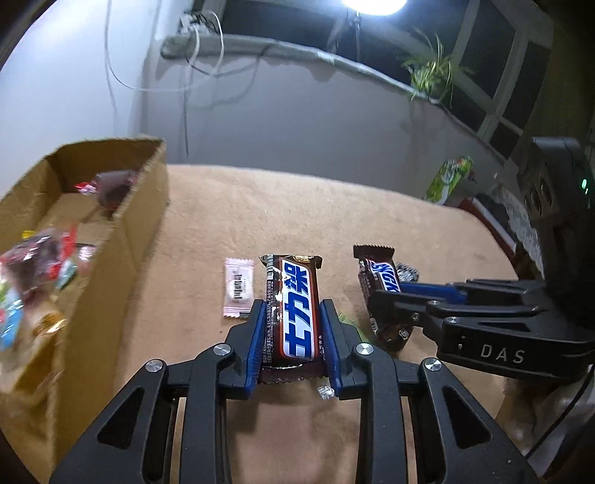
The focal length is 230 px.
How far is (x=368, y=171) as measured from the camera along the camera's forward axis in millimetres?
755

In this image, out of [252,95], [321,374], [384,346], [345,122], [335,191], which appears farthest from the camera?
[345,122]

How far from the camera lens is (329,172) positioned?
743 millimetres

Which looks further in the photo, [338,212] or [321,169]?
[321,169]

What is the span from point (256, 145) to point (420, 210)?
1.673 feet

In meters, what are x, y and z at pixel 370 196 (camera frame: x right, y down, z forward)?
(0.108, -0.071, 0.301)

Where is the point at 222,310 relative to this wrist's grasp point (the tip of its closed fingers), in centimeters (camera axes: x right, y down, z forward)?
(-4.7, 0.7, 1.4)

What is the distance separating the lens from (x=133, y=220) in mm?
117

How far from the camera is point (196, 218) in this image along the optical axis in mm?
192

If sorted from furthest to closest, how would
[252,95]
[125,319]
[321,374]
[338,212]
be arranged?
[252,95] > [338,212] > [125,319] > [321,374]

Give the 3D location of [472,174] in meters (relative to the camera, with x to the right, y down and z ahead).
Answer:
(0.783, -0.317, 0.729)

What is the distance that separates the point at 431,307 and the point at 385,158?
0.76 m

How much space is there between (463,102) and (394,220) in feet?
2.51

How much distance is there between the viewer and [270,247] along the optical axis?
19.2 centimetres

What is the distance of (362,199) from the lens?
288 millimetres

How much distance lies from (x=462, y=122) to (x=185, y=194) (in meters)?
0.97

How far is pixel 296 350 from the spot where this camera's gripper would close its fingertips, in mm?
38

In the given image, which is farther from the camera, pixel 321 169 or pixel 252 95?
pixel 321 169

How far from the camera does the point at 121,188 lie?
144 millimetres

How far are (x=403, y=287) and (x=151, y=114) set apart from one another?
2.393ft

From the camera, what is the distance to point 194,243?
0.17 meters

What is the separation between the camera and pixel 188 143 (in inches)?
23.22

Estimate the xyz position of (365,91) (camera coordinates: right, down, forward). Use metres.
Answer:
(0.215, -0.462, 0.538)

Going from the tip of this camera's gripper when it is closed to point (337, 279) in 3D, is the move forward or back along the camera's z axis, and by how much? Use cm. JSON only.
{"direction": "forward", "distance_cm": 5.7}

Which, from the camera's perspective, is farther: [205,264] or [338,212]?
[338,212]

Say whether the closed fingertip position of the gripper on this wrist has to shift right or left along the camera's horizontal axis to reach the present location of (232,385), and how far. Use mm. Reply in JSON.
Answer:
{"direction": "left", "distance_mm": 20}
